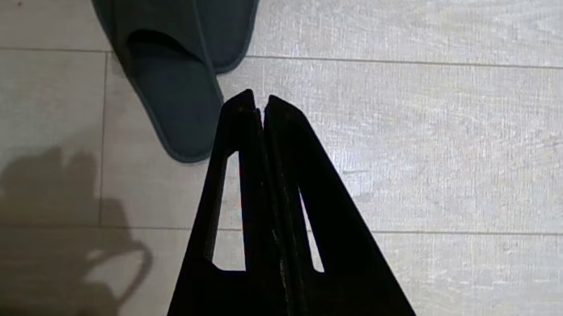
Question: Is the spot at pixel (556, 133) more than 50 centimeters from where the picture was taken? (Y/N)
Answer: Y.

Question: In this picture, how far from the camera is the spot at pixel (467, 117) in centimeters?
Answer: Estimated at 64.0 centimeters.

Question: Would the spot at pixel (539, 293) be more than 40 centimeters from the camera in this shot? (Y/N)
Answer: Y.

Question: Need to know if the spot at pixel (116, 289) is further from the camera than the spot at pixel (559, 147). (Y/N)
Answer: N.

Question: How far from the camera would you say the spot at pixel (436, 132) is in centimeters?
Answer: 63.3 centimeters from the camera.

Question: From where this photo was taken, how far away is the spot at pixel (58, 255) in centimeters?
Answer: The spot at pixel (58, 255) sits about 55.9 centimeters away.

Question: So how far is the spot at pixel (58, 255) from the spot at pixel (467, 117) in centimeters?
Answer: Around 49.7 centimeters.

